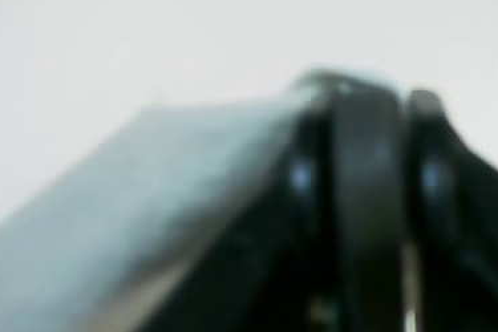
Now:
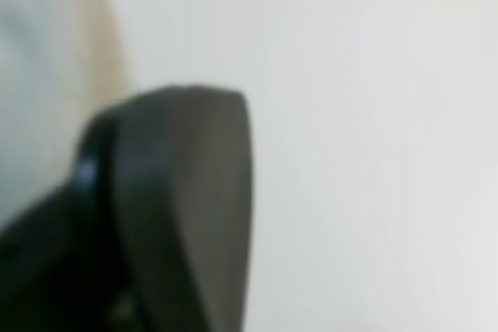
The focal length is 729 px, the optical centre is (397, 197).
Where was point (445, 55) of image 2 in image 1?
out of view
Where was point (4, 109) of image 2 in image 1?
out of view
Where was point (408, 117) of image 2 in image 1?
out of view
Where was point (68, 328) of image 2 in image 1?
on the gripper
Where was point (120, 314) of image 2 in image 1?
on the gripper
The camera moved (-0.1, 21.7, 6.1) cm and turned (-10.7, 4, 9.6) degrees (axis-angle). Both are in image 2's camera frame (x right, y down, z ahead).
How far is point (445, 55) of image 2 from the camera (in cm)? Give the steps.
Match in image 1: out of view, so can't triangulate
Depth ≈ 19.2 cm
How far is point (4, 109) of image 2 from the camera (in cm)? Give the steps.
Match in image 1: out of view, so can't triangulate
Depth ≈ 15.0 cm
